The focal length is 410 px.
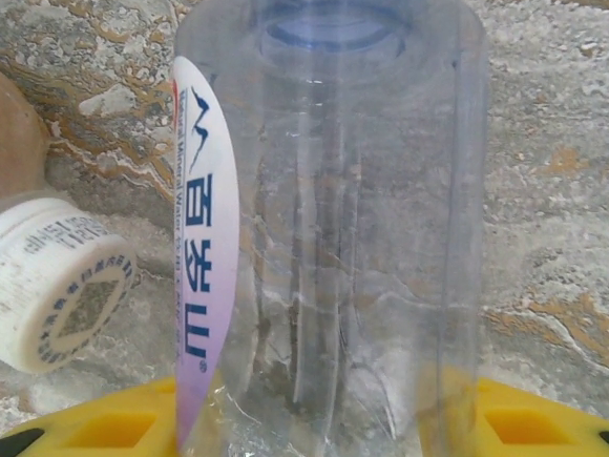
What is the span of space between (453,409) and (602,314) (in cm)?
5.7

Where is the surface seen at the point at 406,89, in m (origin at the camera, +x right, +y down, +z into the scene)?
(0.027, -0.036, 0.107)

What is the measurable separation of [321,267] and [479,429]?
0.055m

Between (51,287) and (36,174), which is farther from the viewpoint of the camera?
(36,174)

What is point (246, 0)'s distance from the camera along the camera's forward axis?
0.111m

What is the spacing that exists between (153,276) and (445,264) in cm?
7.7

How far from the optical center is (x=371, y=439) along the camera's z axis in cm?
10.4

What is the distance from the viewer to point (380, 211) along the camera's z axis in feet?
0.349

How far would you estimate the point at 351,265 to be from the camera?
0.107m

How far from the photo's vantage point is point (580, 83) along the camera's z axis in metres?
0.102

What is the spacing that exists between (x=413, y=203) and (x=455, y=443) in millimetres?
57

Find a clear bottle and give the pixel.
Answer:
(338,192)

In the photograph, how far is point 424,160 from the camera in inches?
4.16

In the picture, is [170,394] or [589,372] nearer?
[170,394]

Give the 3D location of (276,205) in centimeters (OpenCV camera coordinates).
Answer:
(-0.7, -0.6, 11.0)

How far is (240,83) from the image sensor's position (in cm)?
11.1

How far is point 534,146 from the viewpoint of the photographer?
10.3cm

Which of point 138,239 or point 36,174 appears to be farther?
point 138,239
